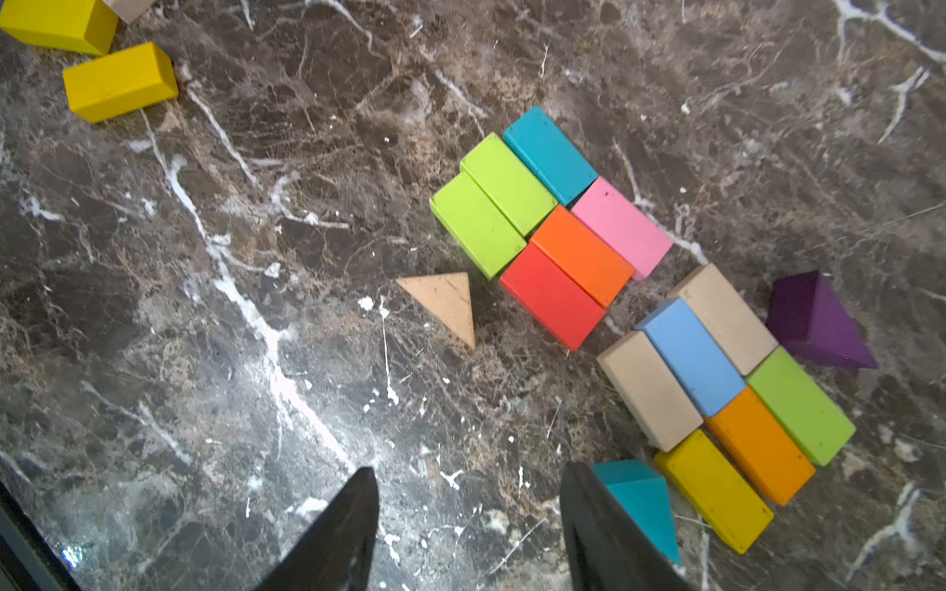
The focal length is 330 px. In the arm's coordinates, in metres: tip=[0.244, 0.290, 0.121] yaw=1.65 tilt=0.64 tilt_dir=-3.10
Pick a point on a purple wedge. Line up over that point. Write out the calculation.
Purple wedge: at (816, 322)
Where the gripper would land: (468, 415)
Gap right in the picture ~ 0.194 m
Gap up in the picture ~ 0.052 m
Picture right, in the arm's axes = (cos(yaw), sin(yaw)) = (cos(1.65), sin(1.65)) = (-0.079, 0.997)
Picture up, in the arm's axes = (-sin(yaw), cos(yaw)) = (-0.997, -0.079)
Move = gap right * picture right + gap up * picture up = 0.194 * (-0.079, 0.997) + 0.052 * (-0.997, -0.079) = (-0.067, 0.189) m
Goal = tip + move = (0.244, 0.290) + (-0.067, 0.189) = (0.177, 0.479) m
Distance to move = sqrt((-0.067)**2 + 0.189**2) = 0.201 m
Lined up already (within 0.02 m)? 0.201 >= 0.02, so no
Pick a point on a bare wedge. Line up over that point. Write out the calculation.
Bare wedge: at (443, 304)
Where the gripper would land: (468, 415)
Gap right in the picture ~ -0.015 m
Gap up in the picture ~ 0.060 m
Picture right, in the arm's axes = (cos(yaw), sin(yaw)) = (cos(1.65), sin(1.65)) = (-0.079, 0.997)
Picture up, in the arm's axes = (-sin(yaw), cos(yaw)) = (-0.997, -0.079)
Move = gap right * picture right + gap up * picture up = -0.015 * (-0.079, 0.997) + 0.060 * (-0.997, -0.079) = (-0.059, -0.020) m
Goal = tip + move = (0.244, 0.290) + (-0.059, -0.020) = (0.185, 0.270) m
Distance to move = sqrt((-0.059)**2 + (-0.020)**2) = 0.062 m
Lined up already (within 0.02 m)? 0.062 >= 0.02, so no
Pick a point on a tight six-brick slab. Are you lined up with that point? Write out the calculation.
Tight six-brick slab: at (581, 256)
Where the gripper would land: (468, 415)
Gap right in the picture ~ 0.067 m
Gap up in the picture ~ 0.090 m
Picture right, in the arm's axes = (cos(yaw), sin(yaw)) = (cos(1.65), sin(1.65)) = (-0.079, 0.997)
Picture up, in the arm's axes = (-sin(yaw), cos(yaw)) = (-0.997, -0.079)
Move = gap right * picture right + gap up * picture up = 0.067 * (-0.079, 0.997) + 0.090 * (-0.997, -0.079) = (-0.095, 0.060) m
Goal = tip + move = (0.244, 0.290) + (-0.095, 0.060) = (0.149, 0.350) m
Distance to move = sqrt((-0.095)**2 + 0.060**2) = 0.112 m
Lined up (within 0.02 m)? 0.112 >= 0.02, so no
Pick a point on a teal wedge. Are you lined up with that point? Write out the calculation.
Teal wedge: at (639, 501)
Where the gripper would land: (468, 415)
Gap right in the picture ~ 0.088 m
Gap up in the picture ~ -0.034 m
Picture right, in the arm's axes = (cos(yaw), sin(yaw)) = (cos(1.65), sin(1.65)) = (-0.079, 0.997)
Picture up, in the arm's axes = (-sin(yaw), cos(yaw)) = (-0.997, -0.079)
Move = gap right * picture right + gap up * picture up = 0.088 * (-0.079, 0.997) + (-0.034) * (-0.997, -0.079) = (0.027, 0.090) m
Goal = tip + move = (0.244, 0.290) + (0.027, 0.090) = (0.271, 0.380) m
Distance to move = sqrt(0.027**2 + 0.090**2) = 0.094 m
Lined up (within 0.02 m)? 0.094 >= 0.02, so no
